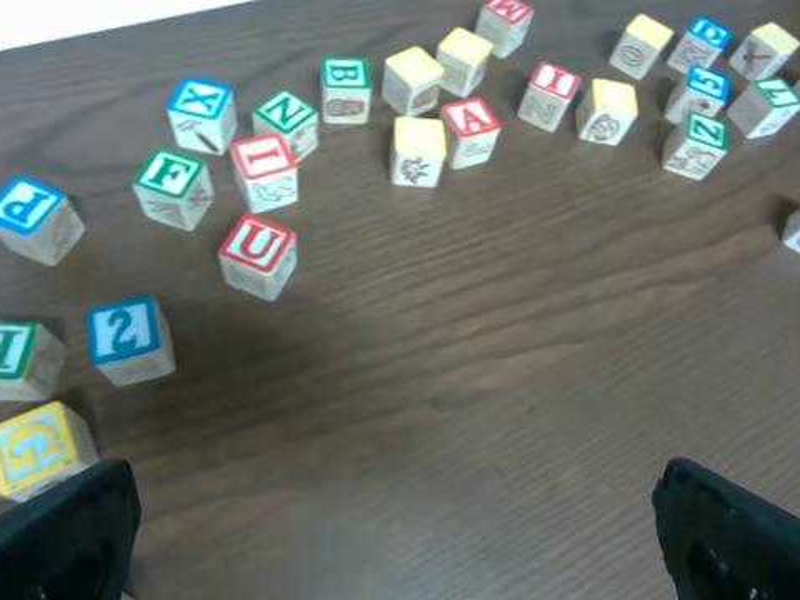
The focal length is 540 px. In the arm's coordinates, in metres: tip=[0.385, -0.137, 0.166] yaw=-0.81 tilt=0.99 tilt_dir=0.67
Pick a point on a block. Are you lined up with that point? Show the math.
Block: at (470, 125)
Spot straight below the gripper: (338, 564)
Offset right in the picture ≈ 0.067 m
Offset up in the picture ≈ 0.247 m
Picture right, in the arm's axes = (cos(yaw), sin(yaw)) = (cos(-0.81), sin(-0.81)) = (0.689, -0.724)
Picture up, in the arm's axes = (-sin(yaw), cos(yaw)) = (0.724, 0.689)
Move = offset right × picture right + offset up × picture up = 0.067 × (0.689, -0.724) + 0.247 × (0.724, 0.689) = (0.225, 0.122) m
Goal = tip + move = (0.385, -0.137) + (0.225, 0.122) = (0.610, -0.015) m
Distance to move = √(0.225² + 0.122²) = 0.256 m
Lined up (within 0.02 m)? 0.256 ≥ 0.02, so no
